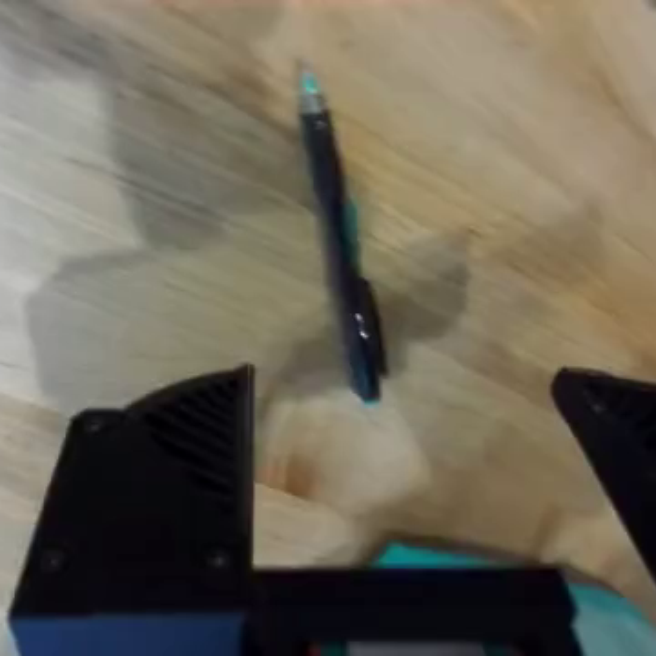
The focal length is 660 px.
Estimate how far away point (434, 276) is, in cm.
30.1
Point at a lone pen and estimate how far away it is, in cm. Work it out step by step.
Location: (338, 237)
Endpoints: (303, 68), (376, 401)
Size in the image = sqrt((376 - 303)^2 + (401 - 68)^2) = 341 px
Actual size: about 14.4 cm
Distance from the camera = focal length * actual size / size in the image = 660 * 14.4 / 341 = 27.9 cm
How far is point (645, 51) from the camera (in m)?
0.30
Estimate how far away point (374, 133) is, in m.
0.27
